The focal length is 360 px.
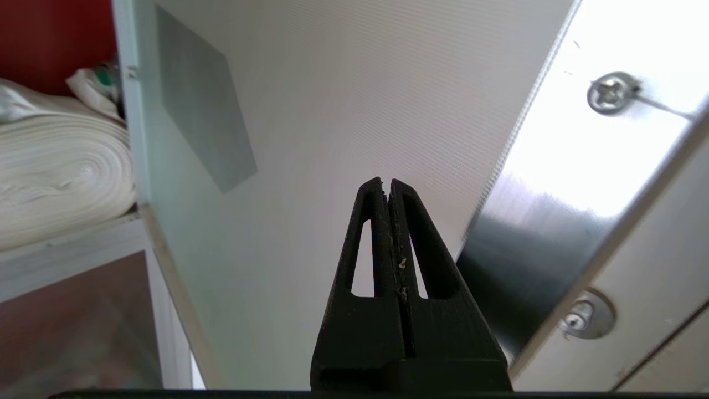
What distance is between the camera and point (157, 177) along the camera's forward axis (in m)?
0.584

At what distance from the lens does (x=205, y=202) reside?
0.451 meters

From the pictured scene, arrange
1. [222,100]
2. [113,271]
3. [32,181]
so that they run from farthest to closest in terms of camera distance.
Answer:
[113,271] > [32,181] > [222,100]

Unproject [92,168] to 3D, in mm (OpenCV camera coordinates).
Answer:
(-434, -49, 595)

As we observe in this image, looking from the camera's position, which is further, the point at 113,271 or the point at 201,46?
the point at 113,271

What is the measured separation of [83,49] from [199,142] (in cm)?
37.7

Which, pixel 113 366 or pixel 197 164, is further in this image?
pixel 113 366

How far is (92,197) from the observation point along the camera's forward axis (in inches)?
24.31

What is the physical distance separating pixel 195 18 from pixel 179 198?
0.255 meters

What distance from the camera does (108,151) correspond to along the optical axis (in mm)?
596

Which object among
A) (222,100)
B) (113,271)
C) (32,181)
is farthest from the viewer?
(113,271)

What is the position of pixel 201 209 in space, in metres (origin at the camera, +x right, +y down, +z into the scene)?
(-0.198, 0.014, 0.465)

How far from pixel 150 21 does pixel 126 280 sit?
50.1 centimetres

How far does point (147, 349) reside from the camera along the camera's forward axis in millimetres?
850

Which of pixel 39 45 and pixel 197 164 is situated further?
pixel 39 45

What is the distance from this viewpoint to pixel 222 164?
1.282ft

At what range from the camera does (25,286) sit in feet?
1.862

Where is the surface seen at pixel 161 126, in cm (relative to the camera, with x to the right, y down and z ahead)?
(-27.7, -10.3, 51.5)

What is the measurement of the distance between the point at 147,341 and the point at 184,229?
481 millimetres

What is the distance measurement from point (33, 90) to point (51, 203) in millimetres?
183

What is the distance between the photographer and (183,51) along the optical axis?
40.7 centimetres

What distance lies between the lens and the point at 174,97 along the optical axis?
1.497 feet

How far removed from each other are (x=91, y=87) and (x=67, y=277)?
1.061ft
